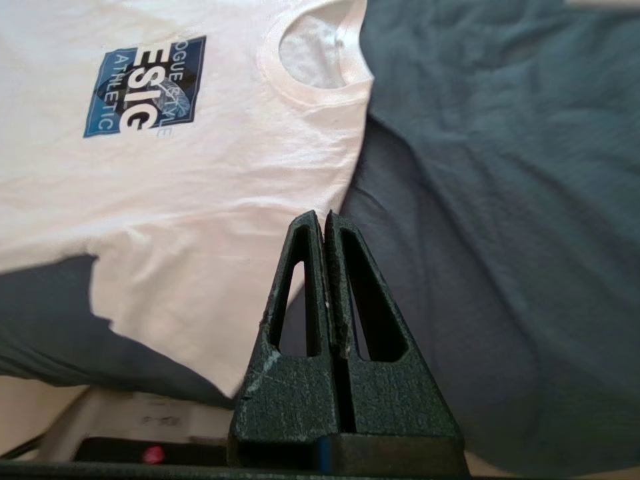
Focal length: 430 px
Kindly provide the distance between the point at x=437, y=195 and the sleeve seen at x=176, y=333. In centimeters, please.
I get 28 cm.
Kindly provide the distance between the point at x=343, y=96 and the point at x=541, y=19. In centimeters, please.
I get 25 cm.
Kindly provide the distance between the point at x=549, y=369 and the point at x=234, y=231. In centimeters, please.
I get 29 cm.
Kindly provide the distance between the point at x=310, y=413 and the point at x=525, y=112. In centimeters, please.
I get 45 cm.
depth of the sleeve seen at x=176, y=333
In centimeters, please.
The camera is 41 cm from the sleeve seen at x=176, y=333.
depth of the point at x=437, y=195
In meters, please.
About 0.41 m from the camera.
